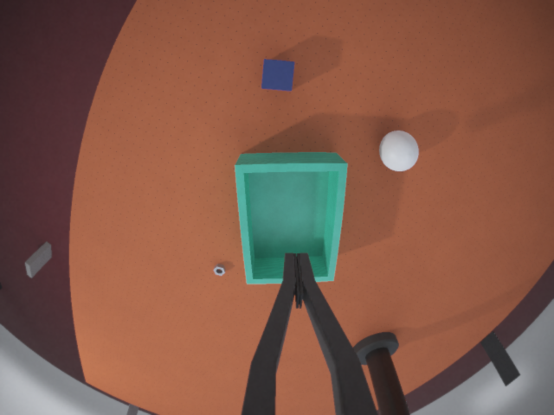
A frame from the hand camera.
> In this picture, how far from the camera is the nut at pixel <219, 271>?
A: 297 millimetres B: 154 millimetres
A
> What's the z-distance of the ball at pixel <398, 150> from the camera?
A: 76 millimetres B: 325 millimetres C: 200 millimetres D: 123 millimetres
C
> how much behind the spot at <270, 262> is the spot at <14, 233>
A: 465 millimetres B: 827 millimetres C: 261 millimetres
B
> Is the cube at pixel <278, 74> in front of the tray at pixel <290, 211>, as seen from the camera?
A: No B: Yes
B
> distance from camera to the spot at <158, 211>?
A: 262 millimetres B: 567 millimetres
A
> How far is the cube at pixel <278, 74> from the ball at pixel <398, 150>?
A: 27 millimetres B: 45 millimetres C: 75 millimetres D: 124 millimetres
D
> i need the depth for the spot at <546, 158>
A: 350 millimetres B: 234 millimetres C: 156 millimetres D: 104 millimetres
B
